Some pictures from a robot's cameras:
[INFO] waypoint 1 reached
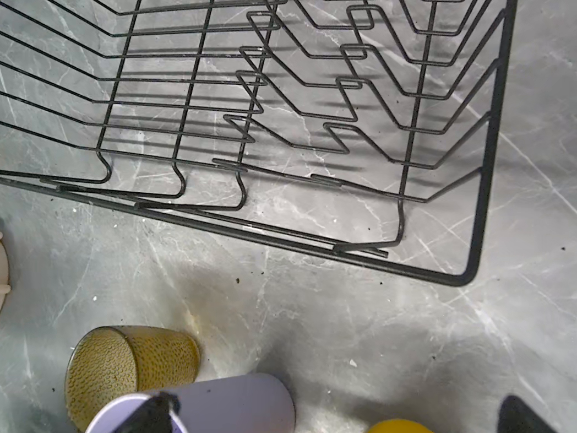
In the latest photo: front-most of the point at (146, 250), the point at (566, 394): The point at (566, 394).
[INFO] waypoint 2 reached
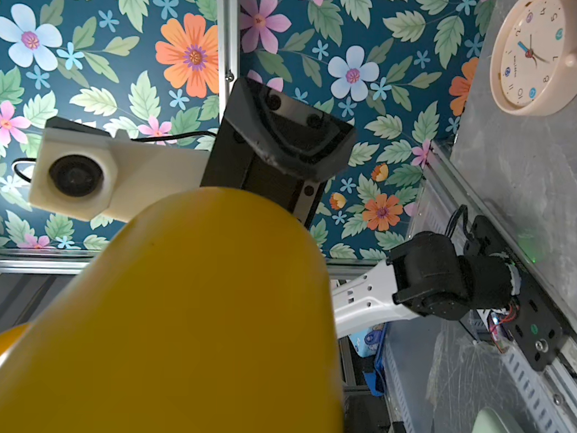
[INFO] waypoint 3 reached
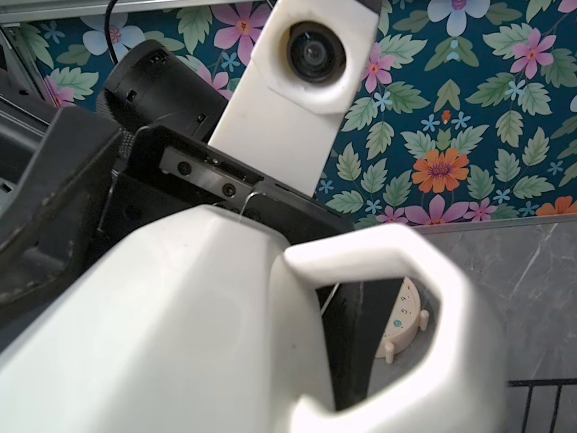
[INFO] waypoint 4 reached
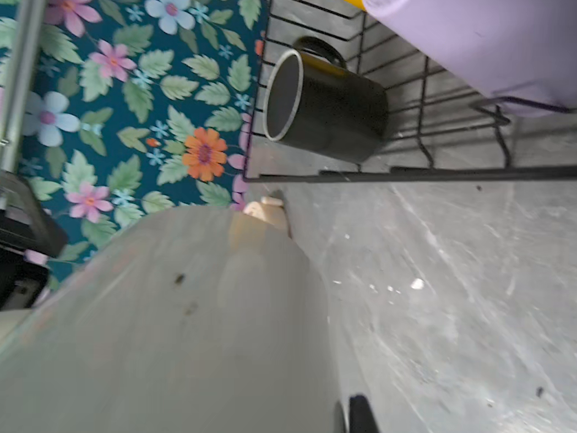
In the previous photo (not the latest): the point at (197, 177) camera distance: 16.2 cm.
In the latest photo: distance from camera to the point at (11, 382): 6.7 cm.
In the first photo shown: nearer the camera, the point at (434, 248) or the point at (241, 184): The point at (434, 248).
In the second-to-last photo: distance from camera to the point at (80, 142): 12.4 cm.
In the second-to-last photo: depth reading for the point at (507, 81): 55.8 cm.
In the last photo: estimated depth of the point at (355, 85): 33.8 cm.
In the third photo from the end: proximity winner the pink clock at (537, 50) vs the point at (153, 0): The pink clock at (537, 50).
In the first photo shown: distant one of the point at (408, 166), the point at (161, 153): The point at (161, 153).
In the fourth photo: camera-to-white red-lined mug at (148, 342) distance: 7.2 cm.
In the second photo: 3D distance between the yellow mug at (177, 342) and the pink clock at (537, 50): 46.2 cm.
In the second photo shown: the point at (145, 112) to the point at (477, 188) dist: 56.3 cm.
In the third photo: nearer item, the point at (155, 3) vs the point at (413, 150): The point at (155, 3).
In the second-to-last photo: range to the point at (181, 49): 57.4 cm.
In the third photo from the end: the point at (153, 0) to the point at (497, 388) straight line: 71.2 cm.
